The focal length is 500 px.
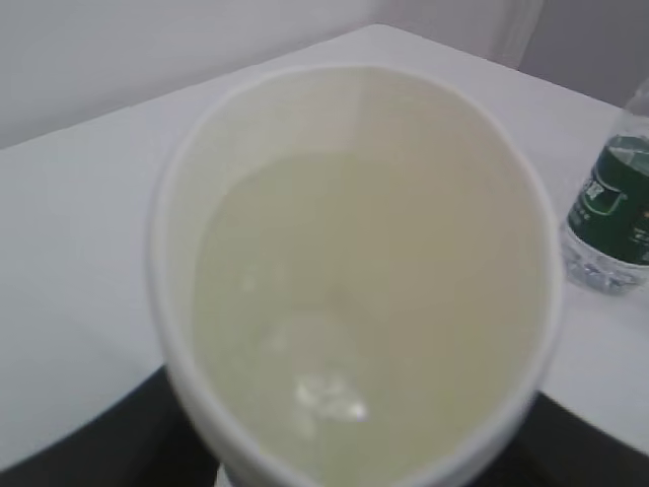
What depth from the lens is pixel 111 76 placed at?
1.197ft

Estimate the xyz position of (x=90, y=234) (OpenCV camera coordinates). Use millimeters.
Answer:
(-120, 4, 258)

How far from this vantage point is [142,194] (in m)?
0.29

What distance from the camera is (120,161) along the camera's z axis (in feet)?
1.02

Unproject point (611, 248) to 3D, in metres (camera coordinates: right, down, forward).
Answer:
(0.161, 0.012, 0.282)

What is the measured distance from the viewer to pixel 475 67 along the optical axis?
57.4 cm

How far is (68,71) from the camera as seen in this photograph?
336 mm

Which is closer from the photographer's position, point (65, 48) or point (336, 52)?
point (65, 48)

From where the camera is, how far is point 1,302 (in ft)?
0.71

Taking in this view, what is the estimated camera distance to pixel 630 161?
264mm

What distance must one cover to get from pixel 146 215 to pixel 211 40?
0.21 metres

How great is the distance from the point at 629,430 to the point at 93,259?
0.26m

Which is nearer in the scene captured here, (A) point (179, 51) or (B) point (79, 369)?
(B) point (79, 369)

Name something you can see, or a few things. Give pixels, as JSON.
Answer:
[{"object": "cup", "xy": [356, 202]}]

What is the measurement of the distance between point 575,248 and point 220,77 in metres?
0.31

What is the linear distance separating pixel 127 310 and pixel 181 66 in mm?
256

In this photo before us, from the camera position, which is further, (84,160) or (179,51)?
(179,51)

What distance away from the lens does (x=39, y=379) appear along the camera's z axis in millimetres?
192
